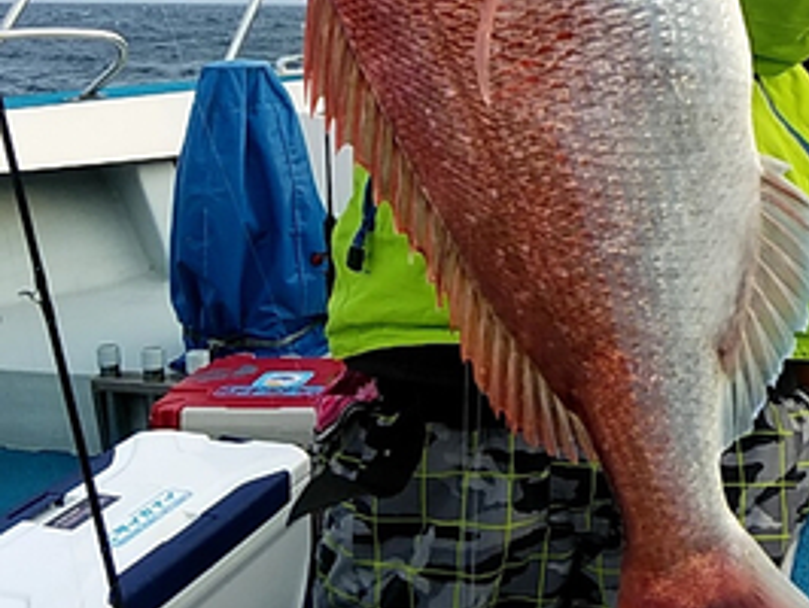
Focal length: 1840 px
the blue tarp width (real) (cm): 29
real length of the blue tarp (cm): 56
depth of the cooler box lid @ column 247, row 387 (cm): 304
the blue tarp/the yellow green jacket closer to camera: yellow green jacket
